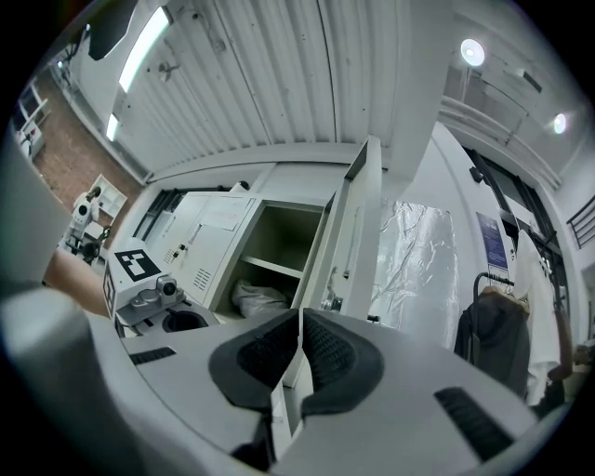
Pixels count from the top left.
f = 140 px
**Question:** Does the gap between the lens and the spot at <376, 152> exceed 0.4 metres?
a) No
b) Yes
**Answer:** a) No

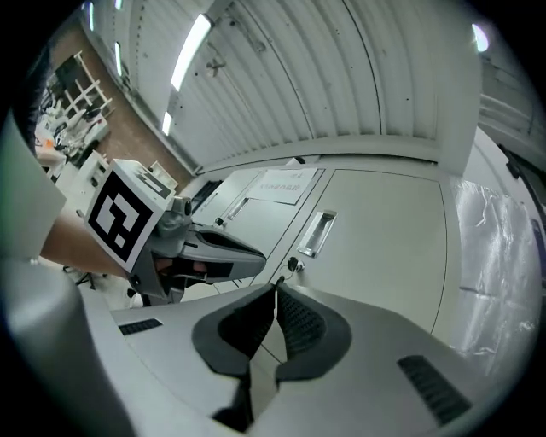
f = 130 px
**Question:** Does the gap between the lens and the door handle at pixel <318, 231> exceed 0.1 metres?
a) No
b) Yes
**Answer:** b) Yes

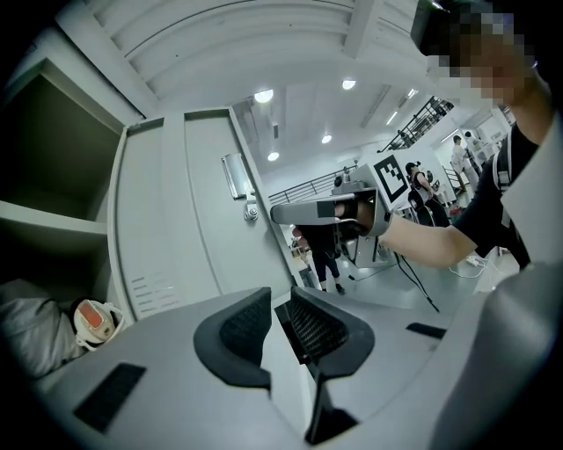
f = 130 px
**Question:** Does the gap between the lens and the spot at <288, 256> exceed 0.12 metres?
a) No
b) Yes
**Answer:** b) Yes

